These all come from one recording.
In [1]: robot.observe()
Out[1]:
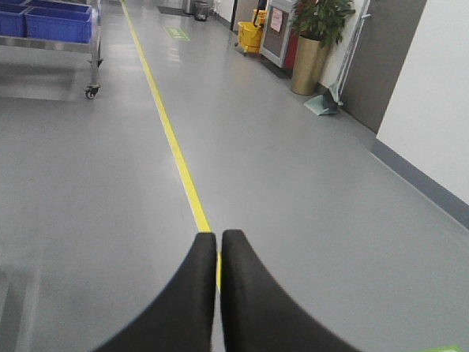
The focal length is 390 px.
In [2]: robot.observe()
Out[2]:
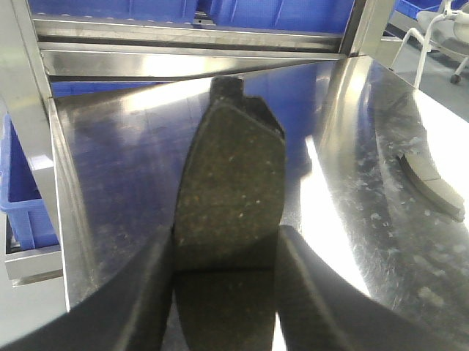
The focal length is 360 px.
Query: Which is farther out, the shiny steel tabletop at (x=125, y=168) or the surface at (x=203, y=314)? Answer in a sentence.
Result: Measured from the camera, the farther of the shiny steel tabletop at (x=125, y=168) and the surface at (x=203, y=314) is the shiny steel tabletop at (x=125, y=168).
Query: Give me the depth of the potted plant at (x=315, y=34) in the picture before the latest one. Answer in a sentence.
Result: From where the picture was taken, the potted plant at (x=315, y=34) in the picture before the latest one is about 3.55 meters away.
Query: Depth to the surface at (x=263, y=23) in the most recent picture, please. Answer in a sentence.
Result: Along the camera's viewing axis, the surface at (x=263, y=23) in the most recent picture is 0.73 meters out.
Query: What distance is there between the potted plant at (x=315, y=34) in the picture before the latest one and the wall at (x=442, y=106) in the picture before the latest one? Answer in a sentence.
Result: In the real scene, the potted plant at (x=315, y=34) in the picture before the latest one and the wall at (x=442, y=106) in the picture before the latest one are separated by 1.62 meters, point to point.
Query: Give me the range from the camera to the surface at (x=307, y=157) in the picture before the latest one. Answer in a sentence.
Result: The estimated depth of the surface at (x=307, y=157) in the picture before the latest one from the camera is 2.58 meters.
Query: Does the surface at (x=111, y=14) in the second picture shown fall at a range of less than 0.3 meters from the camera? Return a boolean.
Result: False
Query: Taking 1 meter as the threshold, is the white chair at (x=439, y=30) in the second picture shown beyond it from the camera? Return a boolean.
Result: True
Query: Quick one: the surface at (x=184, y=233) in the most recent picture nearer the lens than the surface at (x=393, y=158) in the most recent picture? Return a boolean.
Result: True
